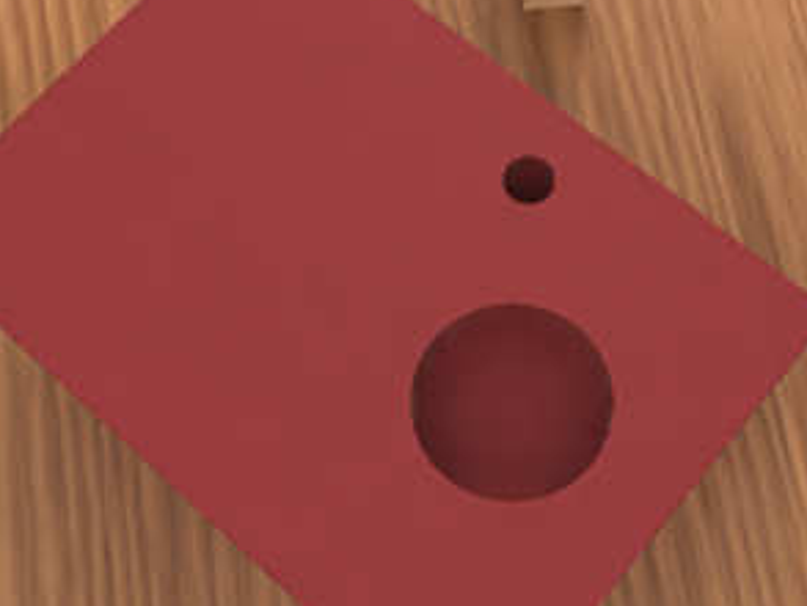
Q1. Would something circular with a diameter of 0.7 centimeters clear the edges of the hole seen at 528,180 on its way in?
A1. Yes

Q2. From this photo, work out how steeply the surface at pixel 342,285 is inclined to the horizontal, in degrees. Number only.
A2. 0

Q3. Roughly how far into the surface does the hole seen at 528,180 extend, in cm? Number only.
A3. 1.5

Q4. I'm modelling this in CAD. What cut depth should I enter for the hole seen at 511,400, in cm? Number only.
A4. 1.6

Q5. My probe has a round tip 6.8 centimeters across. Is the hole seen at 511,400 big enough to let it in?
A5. No

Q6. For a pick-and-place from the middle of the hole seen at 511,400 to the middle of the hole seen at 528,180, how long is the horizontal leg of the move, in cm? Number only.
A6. 5.0

